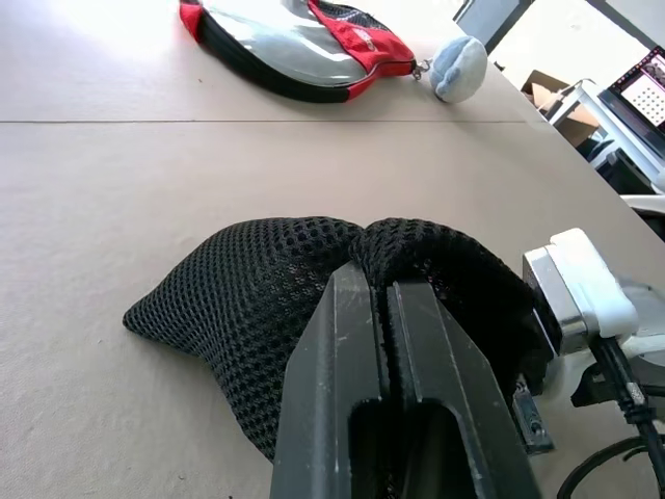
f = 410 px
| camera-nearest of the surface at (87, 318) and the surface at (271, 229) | surface at (271, 229) |
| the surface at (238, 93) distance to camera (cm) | 30.7 |
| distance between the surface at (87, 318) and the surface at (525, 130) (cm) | 61.8 |
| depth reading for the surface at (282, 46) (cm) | 34.5 |
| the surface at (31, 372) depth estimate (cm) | 14.2 |
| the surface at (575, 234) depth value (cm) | 18.0 |
